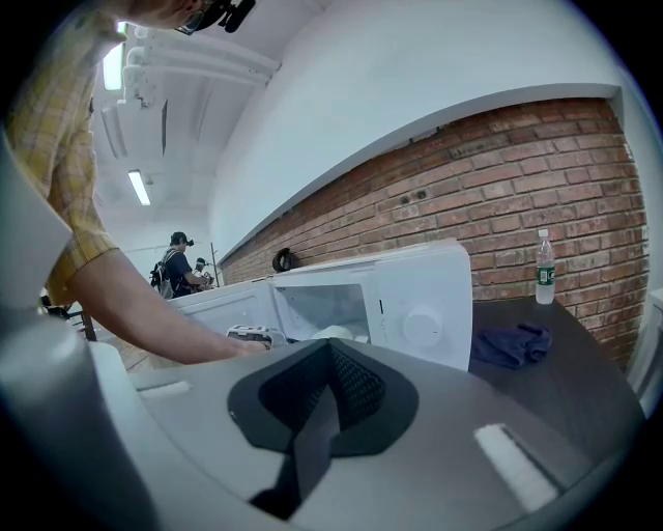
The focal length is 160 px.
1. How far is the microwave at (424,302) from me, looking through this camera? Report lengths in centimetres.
It's 14.8 centimetres away.
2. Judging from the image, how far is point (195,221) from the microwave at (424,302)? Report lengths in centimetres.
Around 454.9 centimetres, point to point.
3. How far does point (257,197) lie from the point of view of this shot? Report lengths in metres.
Depth: 1.260 metres.
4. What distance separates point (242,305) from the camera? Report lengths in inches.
That's 14.4 inches.
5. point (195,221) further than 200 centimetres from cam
Yes.
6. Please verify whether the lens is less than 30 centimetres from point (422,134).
No.
